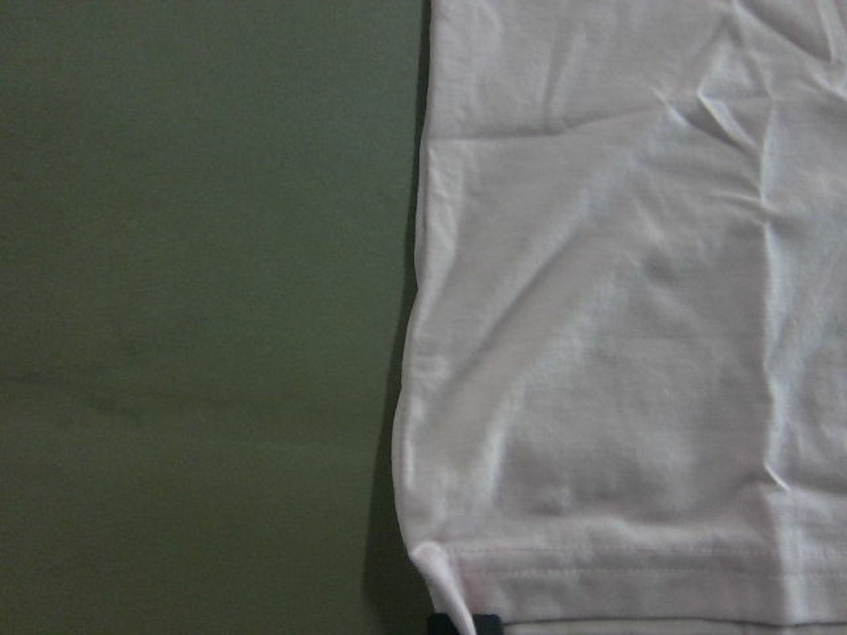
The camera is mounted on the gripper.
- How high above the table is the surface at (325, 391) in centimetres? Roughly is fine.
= 0
